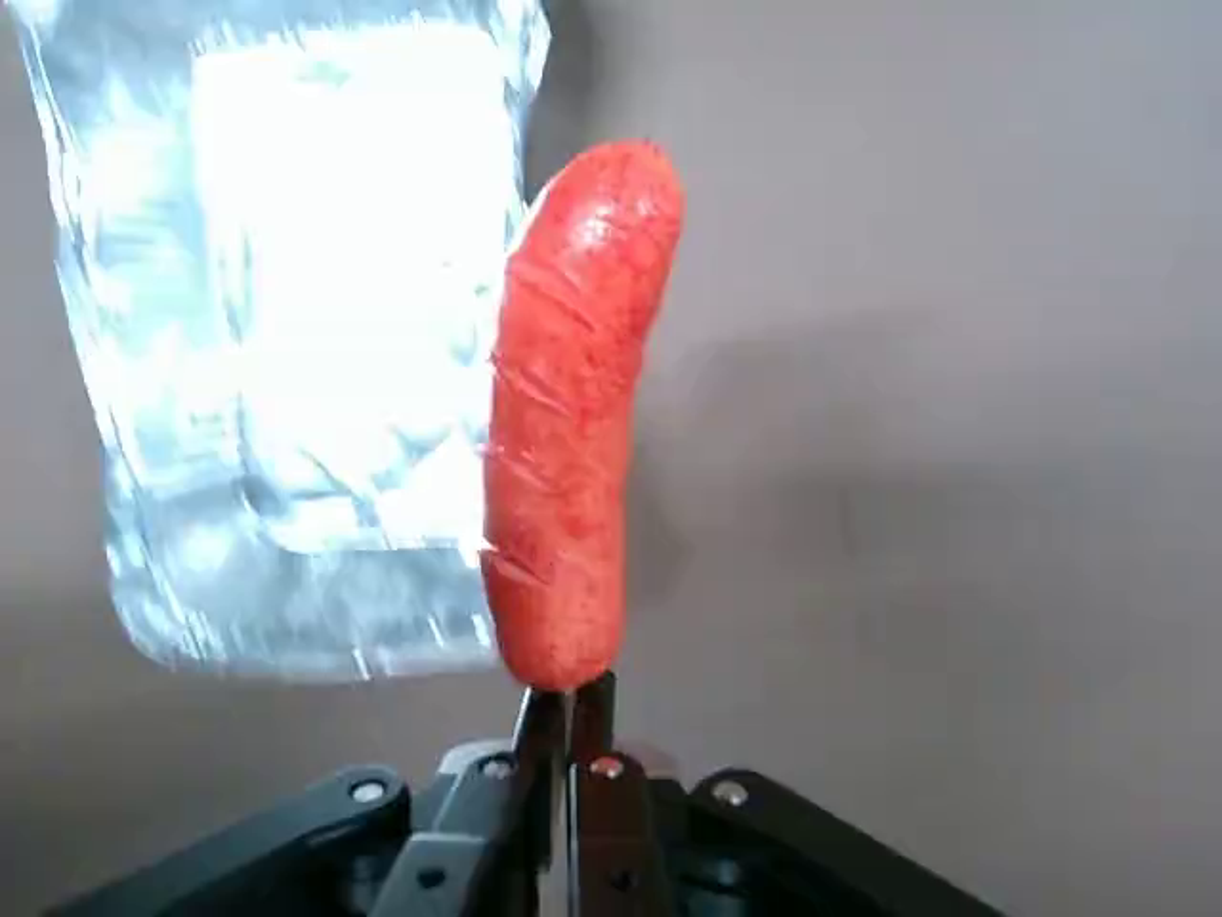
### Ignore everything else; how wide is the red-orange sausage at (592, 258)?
I'd put it at 23 mm.

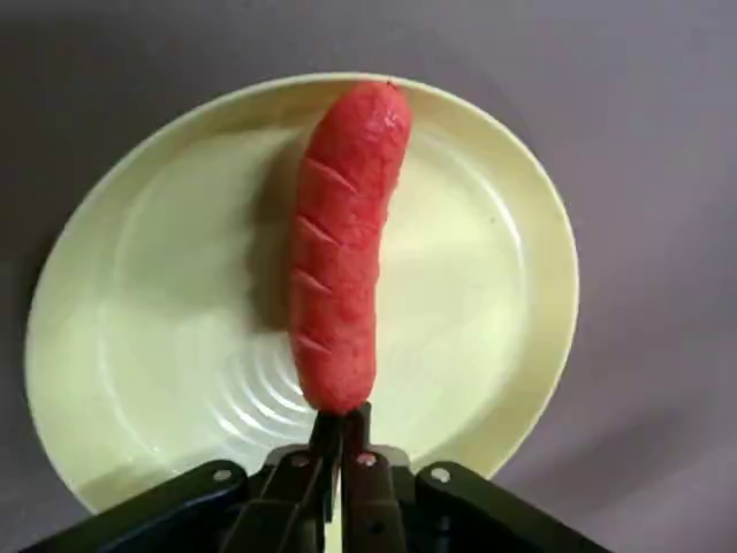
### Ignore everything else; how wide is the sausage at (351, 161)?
I'd put it at 24 mm.

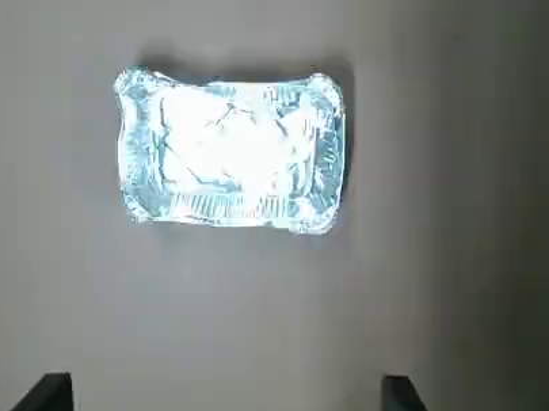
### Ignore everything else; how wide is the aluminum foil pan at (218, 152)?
I'd put it at 142 mm.

